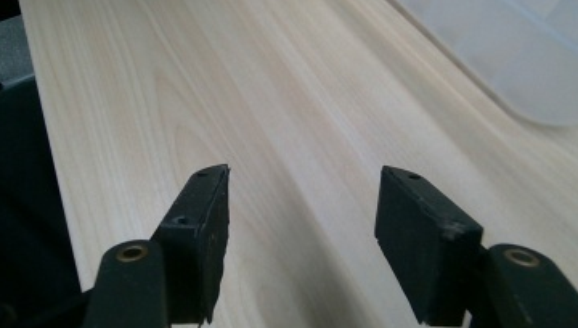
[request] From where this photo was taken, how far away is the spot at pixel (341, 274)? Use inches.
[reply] About 5.7 in from the camera.
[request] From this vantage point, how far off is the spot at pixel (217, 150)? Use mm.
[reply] I'd estimate 176 mm.
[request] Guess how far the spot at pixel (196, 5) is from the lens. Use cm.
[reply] Estimated at 22.7 cm.
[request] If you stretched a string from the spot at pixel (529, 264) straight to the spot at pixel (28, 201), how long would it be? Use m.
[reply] Around 0.284 m.
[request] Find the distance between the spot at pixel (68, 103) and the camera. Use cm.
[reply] 20.1 cm, roughly.
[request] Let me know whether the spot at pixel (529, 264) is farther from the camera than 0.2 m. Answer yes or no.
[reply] No.
